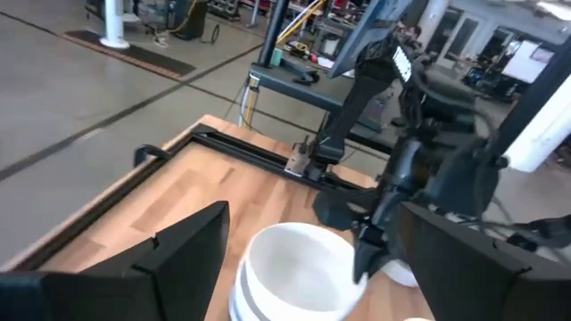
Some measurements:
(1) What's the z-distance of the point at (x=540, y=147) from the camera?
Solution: Roughly 3.3 m
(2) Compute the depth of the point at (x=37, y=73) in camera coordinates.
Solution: Roughly 2.3 m
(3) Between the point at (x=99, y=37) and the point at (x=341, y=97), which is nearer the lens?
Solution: The point at (x=341, y=97)
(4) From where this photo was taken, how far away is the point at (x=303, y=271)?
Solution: Roughly 0.4 m
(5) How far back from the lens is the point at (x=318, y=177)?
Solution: Roughly 0.8 m
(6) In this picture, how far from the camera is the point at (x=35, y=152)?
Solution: Roughly 1.7 m
